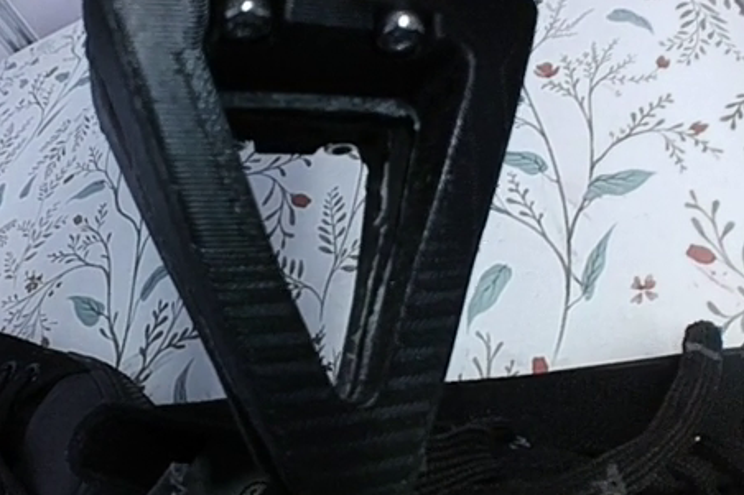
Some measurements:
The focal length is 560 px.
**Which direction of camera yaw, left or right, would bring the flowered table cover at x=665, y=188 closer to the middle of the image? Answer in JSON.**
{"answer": "right"}

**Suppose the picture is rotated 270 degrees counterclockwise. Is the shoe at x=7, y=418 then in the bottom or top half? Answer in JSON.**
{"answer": "top"}

